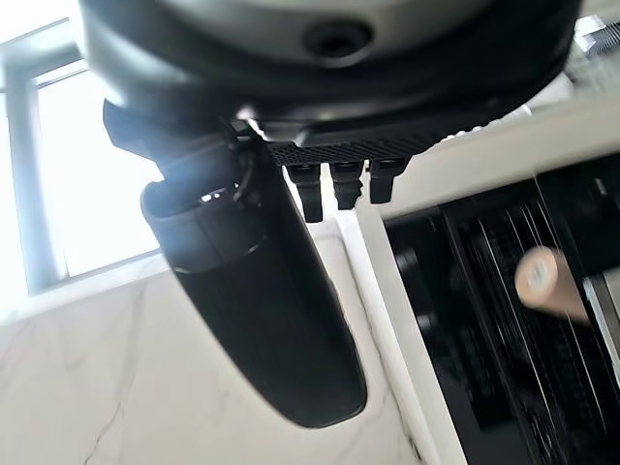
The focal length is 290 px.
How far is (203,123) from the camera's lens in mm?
56

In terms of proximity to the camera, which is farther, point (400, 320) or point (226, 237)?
point (400, 320)

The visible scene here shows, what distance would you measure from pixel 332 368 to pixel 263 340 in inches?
0.82

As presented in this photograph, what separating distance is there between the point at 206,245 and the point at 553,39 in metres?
0.072

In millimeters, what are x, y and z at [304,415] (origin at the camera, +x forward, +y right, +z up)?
(82, -1, -49)

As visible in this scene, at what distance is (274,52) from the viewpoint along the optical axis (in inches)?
1.82

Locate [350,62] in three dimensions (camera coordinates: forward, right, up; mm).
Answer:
(49, 7, 30)

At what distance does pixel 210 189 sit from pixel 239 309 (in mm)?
28

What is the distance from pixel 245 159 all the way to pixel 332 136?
0.019 meters

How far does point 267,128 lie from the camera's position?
0.061 metres

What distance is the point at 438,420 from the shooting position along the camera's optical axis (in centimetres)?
42.4

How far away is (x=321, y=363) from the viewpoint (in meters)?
0.076

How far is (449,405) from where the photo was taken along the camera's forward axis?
45.0 cm

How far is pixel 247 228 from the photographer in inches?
2.45

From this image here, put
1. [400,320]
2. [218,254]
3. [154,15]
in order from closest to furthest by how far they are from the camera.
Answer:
[154,15] → [218,254] → [400,320]

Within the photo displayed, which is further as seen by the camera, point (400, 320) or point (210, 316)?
point (400, 320)

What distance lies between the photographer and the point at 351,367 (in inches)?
3.17

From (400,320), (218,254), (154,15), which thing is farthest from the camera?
(400,320)

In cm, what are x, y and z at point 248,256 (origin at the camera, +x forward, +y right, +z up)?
(6.4, -1.3, -0.3)

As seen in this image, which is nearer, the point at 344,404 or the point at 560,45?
the point at 560,45

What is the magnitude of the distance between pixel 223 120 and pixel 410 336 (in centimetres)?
45.0

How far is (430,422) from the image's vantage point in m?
0.424
